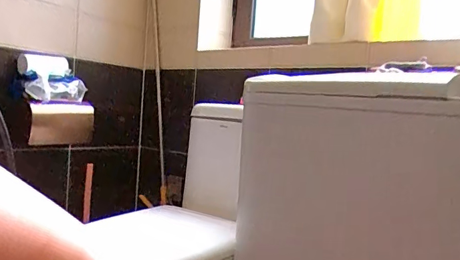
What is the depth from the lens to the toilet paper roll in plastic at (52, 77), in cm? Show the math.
Opposite edges: (19, 82), (83, 82)
Actual size across the view ≈ 20.2 cm
Size in pixels = 83 - 19 = 64 px
Focal length ≈ 430 px
Distance from the camera = focal length · actual size / size in pixels = 430 · 20.2 / 64 = 135.7 cm
